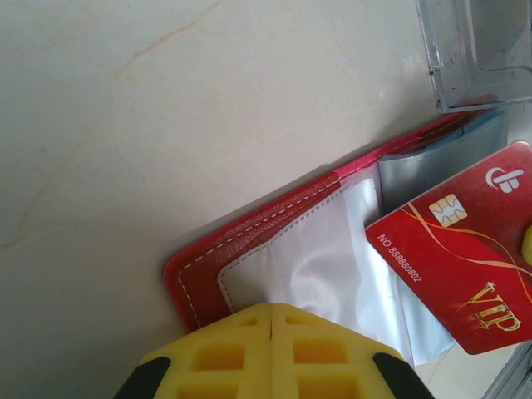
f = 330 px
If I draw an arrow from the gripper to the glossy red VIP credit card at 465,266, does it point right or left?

right

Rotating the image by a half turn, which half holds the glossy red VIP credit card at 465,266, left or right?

left

